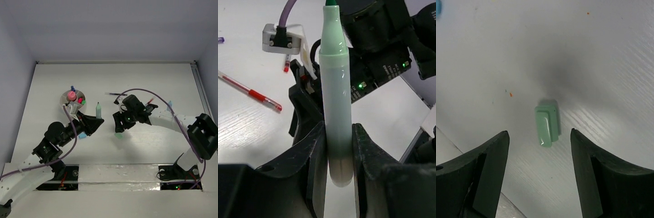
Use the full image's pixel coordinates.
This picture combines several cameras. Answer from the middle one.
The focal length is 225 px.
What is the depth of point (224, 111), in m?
0.360
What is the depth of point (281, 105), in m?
0.429
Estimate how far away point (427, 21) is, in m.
0.254
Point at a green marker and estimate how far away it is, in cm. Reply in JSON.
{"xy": [336, 93], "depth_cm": 10.3}
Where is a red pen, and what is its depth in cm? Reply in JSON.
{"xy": [242, 88], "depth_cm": 39.9}
